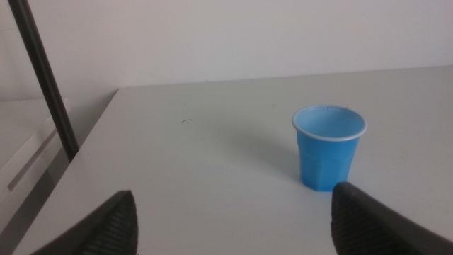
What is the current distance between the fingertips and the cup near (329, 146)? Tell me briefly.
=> The cup near (329, 146) is 0.222 m away.
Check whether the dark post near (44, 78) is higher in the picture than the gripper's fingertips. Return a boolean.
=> True.
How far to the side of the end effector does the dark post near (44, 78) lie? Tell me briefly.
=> From here, 0.243 m left.
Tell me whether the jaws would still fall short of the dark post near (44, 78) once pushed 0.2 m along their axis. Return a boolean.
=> True
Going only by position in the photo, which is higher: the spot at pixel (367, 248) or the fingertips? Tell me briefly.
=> In the photo, the fingertips appear higher than the spot at pixel (367, 248).
